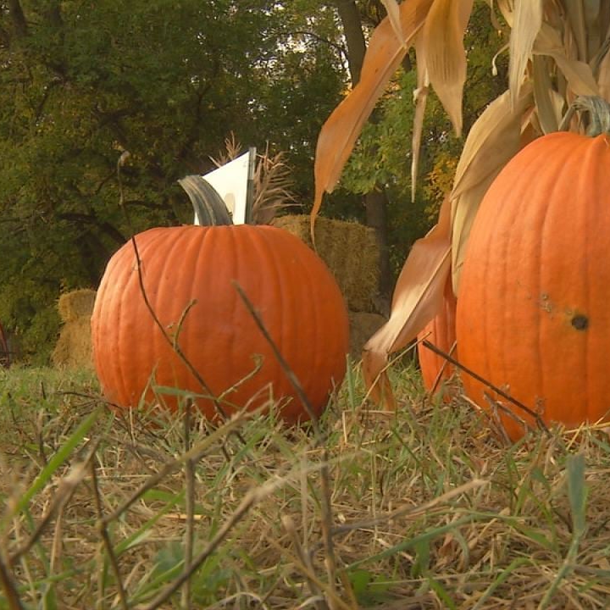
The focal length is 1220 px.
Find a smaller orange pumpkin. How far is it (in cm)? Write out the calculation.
Position in the image: (219, 318)
Edges: (95, 305), (346, 331)
Size in the image = sqrt((346 - 95)**2 + (331 - 305)**2) = 252 px
True size ~ 28.7 cm
Depth = focal length * true size / size in the image = 1220 * 28.7 / 252 = 138.9 cm
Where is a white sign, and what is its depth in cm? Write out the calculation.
Position in the image: (235, 185)
Edges: (234, 223), (250, 147)
Size in the image = sqrt((250 - 234)**2 + (223 - 147)**2) = 78 px
True size ~ 9.8 cm
Depth = focal length * true size / size in the image = 1220 * 9.8 / 78 = 153.3 cm
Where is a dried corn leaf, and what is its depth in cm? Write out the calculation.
Position in the image: (409, 305)
Edges: (368, 396), (446, 199)
Size in the image = sqrt((446 - 368)**2 + (396 - 199)**2) = 212 px
True size ~ 24.2 cm
Depth = focal length * true size / size in the image = 1220 * 24.2 / 212 = 139.3 cm
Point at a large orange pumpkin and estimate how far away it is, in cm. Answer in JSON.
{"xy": [606, 279], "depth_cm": 117.5}
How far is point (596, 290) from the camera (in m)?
1.177
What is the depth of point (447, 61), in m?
1.362
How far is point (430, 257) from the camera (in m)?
1.420
